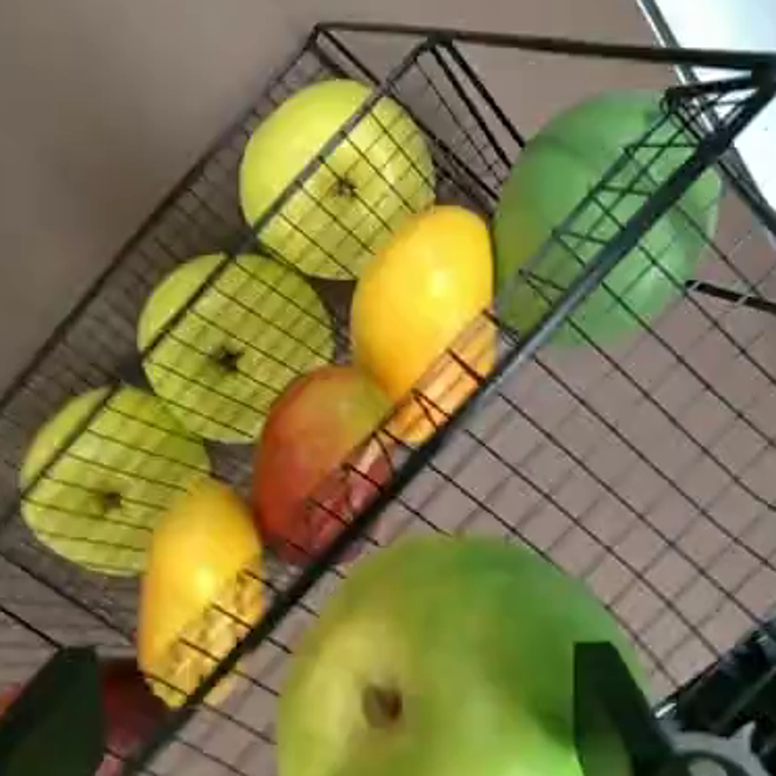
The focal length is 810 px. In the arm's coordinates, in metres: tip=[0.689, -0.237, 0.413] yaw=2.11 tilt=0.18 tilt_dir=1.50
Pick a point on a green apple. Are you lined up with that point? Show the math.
Green apple: pixel (436, 714)
Where the gripper would land: (318, 499)
Offset right in the picture ≈ 0.016 m
Offset up in the picture ≈ -0.010 m
Picture right, in the arm's axes = (cos(yaw), sin(yaw)) = (cos(2.11), sin(2.11)) = (-0.513, 0.858)
Picture up, in the arm's axes = (-sin(yaw), cos(yaw)) = (-0.858, -0.513)
Move = offset right × picture right + offset up × picture up = 0.016 × (-0.513, 0.858) + (-0.010) × (-0.858, -0.513) = (0.000, 0.019) m
Goal = tip + move = (0.689, -0.237) + (0.000, 0.019) = (0.689, -0.218) m
Length of the move = √(0.000² + 0.019²) = 0.019 m
Lined up (within 0.02 m)? 0.019 < 0.02, so yes
